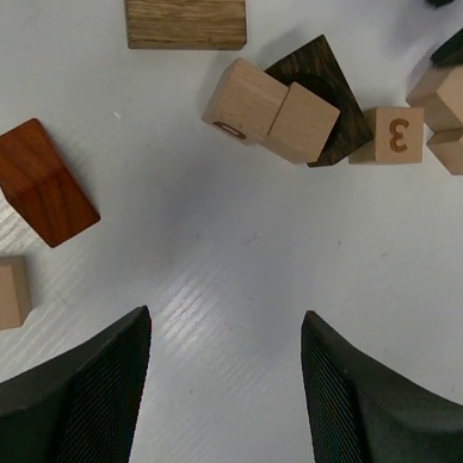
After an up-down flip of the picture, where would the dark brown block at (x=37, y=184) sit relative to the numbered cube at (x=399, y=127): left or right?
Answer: left
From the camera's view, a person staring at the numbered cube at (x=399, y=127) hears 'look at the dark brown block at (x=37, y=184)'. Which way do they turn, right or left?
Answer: left
